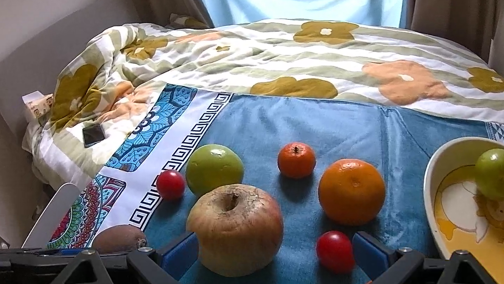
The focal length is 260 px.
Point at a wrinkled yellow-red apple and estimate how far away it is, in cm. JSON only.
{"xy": [234, 228], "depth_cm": 16.9}
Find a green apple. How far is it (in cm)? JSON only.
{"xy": [214, 168], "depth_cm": 23.2}
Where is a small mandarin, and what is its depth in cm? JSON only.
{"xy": [296, 159], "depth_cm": 25.2}
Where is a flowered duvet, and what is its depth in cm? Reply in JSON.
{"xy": [305, 58], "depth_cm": 87.2}
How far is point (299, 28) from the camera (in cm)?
106.6
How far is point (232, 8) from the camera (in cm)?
140.6
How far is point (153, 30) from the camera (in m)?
1.218
